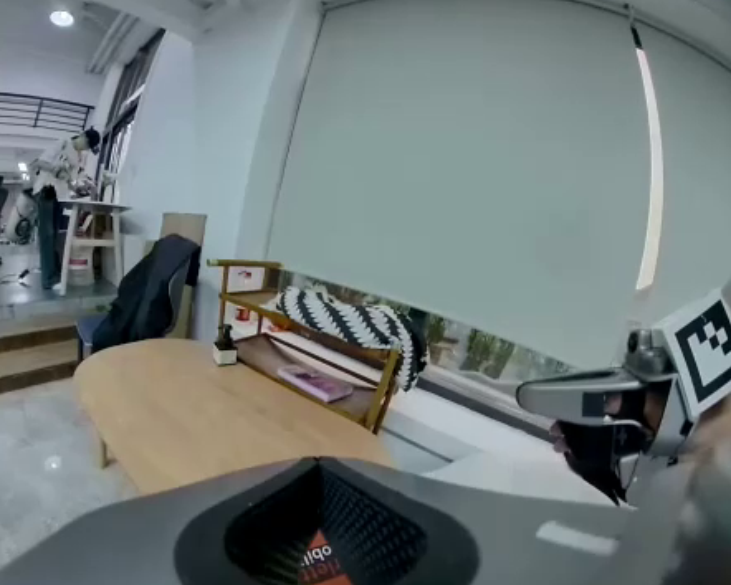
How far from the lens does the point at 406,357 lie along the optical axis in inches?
26.38

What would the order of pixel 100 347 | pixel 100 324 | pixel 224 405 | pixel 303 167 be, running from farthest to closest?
pixel 303 167, pixel 100 324, pixel 100 347, pixel 224 405

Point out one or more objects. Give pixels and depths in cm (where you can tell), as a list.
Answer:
- dark jacket (146, 291): 80.7 cm
- striped black-and-white blanket (349, 332): 62.7 cm
- book (321, 565)

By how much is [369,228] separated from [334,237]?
180mm

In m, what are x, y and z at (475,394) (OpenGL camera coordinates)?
(0.533, -0.459, -1.101)

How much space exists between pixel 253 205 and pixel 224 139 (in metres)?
0.51

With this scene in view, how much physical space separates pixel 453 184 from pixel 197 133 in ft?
5.34

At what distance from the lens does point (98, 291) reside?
1.39 metres

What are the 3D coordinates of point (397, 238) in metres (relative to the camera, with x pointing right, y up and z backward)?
(0.141, 0.233, -1.104)

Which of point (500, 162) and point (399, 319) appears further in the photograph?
point (500, 162)

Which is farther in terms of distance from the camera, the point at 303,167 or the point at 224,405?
the point at 303,167

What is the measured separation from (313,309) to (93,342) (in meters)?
0.89

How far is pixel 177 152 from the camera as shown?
1.46 meters

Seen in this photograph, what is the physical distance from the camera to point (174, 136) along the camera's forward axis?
4.866 ft

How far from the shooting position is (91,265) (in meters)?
1.51

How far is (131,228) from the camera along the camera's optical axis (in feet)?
5.95

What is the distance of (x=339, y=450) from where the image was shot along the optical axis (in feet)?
1.68

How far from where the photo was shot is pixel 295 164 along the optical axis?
1.30 meters
